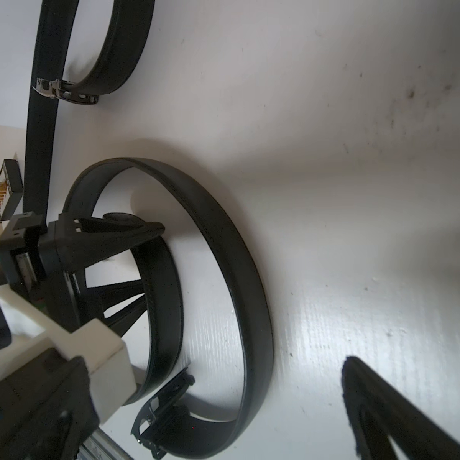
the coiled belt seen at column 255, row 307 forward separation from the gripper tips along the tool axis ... 6cm
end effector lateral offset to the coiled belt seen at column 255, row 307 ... right: 3cm
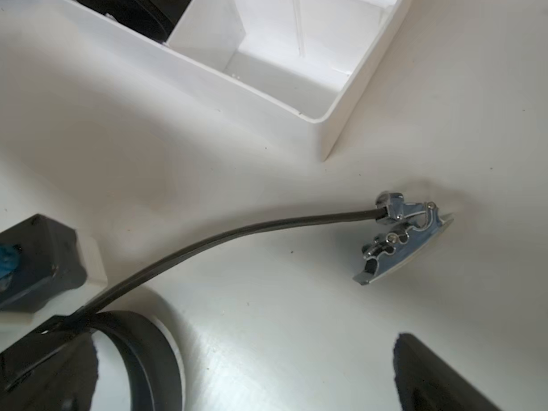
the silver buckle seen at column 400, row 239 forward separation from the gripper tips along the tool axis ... 11cm
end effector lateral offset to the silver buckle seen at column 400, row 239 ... right: 11cm
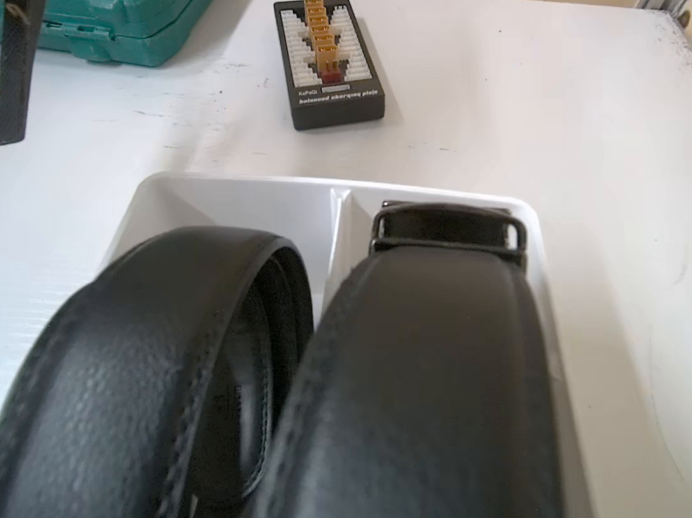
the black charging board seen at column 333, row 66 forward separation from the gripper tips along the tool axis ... 28cm
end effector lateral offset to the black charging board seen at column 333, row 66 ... left: 2cm
